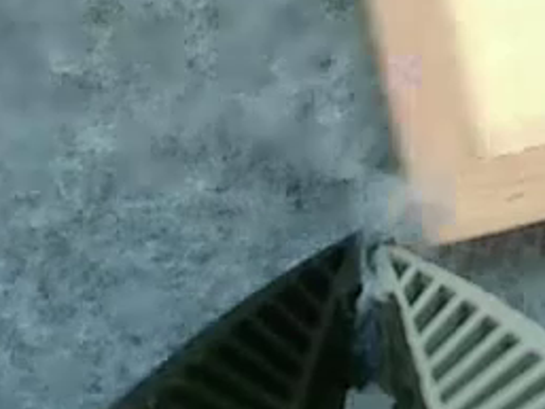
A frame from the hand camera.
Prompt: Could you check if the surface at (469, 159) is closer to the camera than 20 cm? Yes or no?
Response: yes

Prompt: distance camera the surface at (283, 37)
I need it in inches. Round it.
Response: Seen from the camera, the surface at (283, 37) lies at a depth of 5 in.

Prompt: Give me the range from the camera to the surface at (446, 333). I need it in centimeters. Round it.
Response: The surface at (446, 333) appears at a camera distance of 11 cm.

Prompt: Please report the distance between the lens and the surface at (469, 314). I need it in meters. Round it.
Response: The depth of the surface at (469, 314) is 0.11 m.

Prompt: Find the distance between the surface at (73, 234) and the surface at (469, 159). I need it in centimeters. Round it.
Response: The distance separating the surface at (73, 234) and the surface at (469, 159) is roughly 6 cm.

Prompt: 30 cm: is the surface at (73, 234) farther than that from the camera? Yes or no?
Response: no

